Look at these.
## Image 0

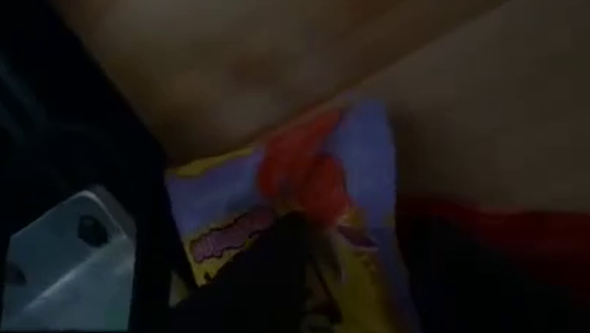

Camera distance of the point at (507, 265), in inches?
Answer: Somewhere near 3.0 inches.
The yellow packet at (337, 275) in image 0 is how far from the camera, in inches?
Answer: 3.9 inches or so.
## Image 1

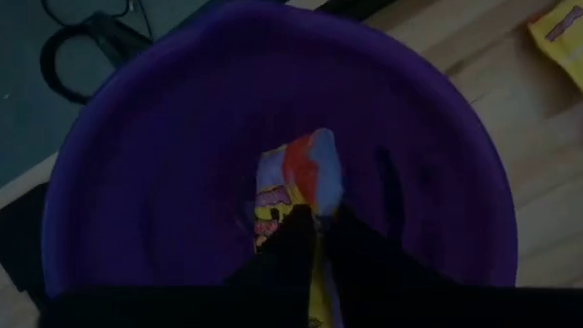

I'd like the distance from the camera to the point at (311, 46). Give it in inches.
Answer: The camera is 4.3 inches from the point at (311, 46).
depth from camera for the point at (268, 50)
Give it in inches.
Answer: The camera is 4.4 inches from the point at (268, 50).
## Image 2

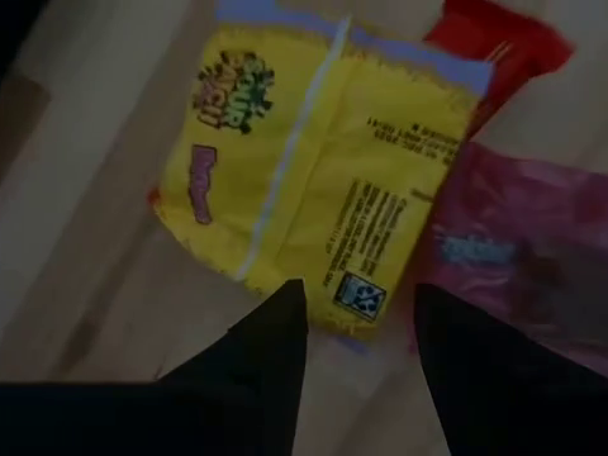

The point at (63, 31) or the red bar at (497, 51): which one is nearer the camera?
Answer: Closer: the red bar at (497, 51)
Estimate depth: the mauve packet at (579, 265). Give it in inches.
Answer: I'd say 4.7 inches.
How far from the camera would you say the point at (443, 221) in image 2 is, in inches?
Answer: 4.8 inches, roughly.
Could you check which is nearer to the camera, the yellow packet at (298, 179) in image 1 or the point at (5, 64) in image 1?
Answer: The closer one is the yellow packet at (298, 179) in image 1.
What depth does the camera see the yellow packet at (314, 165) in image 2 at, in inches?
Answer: That's 4.2 inches.
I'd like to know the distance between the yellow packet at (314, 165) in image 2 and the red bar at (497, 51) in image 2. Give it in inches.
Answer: About 2.3 inches, straight-line.
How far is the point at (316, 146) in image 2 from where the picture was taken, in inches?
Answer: The camera is 4.2 inches from the point at (316, 146) in image 2.
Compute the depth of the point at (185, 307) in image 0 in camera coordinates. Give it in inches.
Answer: Maybe 2.6 inches.
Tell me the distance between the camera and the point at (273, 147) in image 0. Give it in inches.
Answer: 4.1 inches or so.
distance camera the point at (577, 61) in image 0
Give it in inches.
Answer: Around 2.9 inches.
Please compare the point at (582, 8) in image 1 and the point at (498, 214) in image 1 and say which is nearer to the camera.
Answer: the point at (498, 214) in image 1
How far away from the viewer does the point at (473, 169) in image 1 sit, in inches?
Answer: Roughly 4.3 inches from the viewpoint.
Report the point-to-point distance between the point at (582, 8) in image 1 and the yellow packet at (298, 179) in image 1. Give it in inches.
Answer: Estimated: 9.5 inches.
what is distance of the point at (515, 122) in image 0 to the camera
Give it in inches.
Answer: The depth is 3.3 inches.
